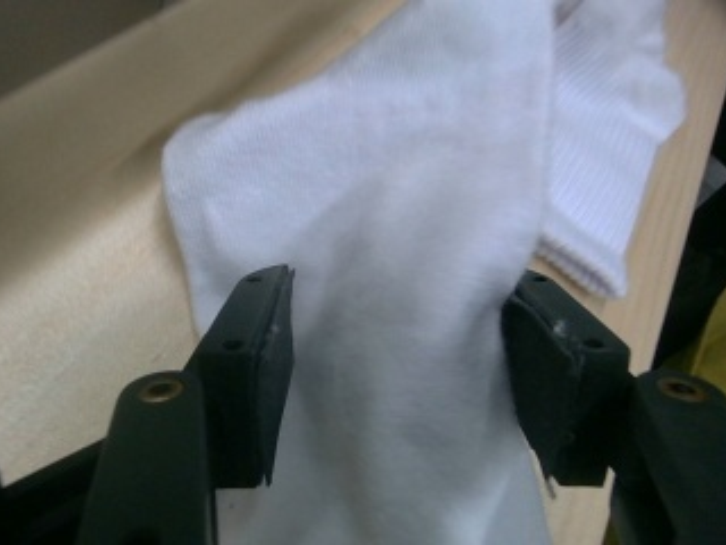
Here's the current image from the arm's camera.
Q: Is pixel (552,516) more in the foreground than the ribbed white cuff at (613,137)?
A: yes
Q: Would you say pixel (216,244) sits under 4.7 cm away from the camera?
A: no
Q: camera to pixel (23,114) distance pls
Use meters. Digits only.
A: 0.108
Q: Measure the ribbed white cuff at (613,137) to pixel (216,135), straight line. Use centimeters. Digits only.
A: 16.5
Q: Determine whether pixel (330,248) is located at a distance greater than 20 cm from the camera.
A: no
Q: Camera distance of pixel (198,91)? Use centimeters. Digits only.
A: 13.0
